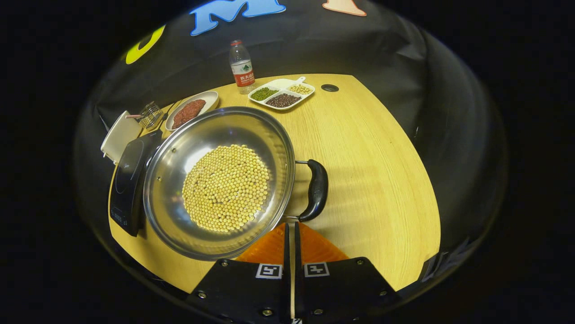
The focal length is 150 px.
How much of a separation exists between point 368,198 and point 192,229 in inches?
11.04

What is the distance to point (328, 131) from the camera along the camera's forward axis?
0.883ft

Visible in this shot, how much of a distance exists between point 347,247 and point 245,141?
0.809ft

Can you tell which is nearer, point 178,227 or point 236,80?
point 178,227

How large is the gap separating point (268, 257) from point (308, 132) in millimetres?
247

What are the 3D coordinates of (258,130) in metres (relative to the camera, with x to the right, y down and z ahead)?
(-0.046, -0.061, 0.215)

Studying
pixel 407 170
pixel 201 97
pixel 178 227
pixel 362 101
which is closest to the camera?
pixel 178 227

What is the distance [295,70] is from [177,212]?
0.59 m

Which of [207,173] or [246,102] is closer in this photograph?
[207,173]

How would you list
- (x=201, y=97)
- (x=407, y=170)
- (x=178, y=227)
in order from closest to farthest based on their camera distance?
1. (x=178, y=227)
2. (x=407, y=170)
3. (x=201, y=97)

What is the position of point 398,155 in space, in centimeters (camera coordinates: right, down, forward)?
(22.0, -2.1, 22.3)

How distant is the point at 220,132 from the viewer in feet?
0.79

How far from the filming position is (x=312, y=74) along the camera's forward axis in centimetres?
42.4

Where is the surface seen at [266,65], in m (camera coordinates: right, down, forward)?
(-0.079, -0.407, 0.389)

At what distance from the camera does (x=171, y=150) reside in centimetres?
21.3

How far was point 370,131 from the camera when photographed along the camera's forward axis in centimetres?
26.1

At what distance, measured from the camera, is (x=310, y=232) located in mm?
115

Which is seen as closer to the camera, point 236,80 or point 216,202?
point 216,202

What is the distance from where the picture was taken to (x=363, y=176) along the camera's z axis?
0.695ft

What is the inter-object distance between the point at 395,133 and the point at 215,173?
382 mm

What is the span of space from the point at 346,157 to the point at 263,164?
139mm

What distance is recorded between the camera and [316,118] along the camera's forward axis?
0.956ft

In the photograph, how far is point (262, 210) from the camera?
0.618 ft
